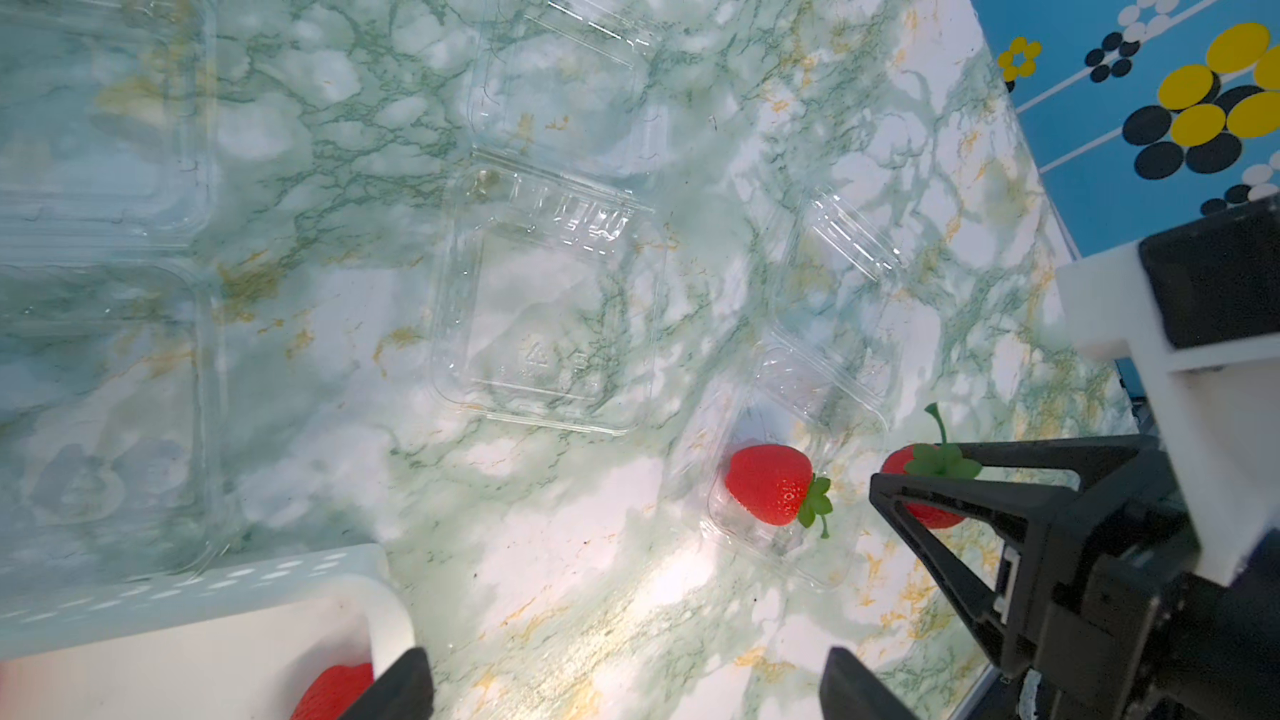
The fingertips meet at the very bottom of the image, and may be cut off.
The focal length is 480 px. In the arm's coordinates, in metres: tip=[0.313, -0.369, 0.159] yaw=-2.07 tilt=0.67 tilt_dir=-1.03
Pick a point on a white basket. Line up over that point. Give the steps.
White basket: at (206, 586)
Where the gripper would land: (503, 547)
Gap right in the picture ≈ -0.113 m
Gap up in the picture ≈ -0.007 m
Picture right, in the arm's axes = (cos(yaw), sin(yaw)) = (cos(-2.07), sin(-2.07)) = (-0.479, -0.878)
Picture up, in the arm's axes = (-sin(yaw), cos(yaw)) = (0.878, -0.479)
Move = gap right × picture right + gap up × picture up = -0.113 × (-0.479, -0.878) + (-0.007) × (0.878, -0.479) = (0.048, 0.103) m
New position = tip + move = (0.313, -0.369) + (0.048, 0.103) = (0.361, -0.266) m
Distance to move = √(0.048² + 0.103²) = 0.114 m
Already lined up (within 0.02 m)? 0.114 ≥ 0.02, so no
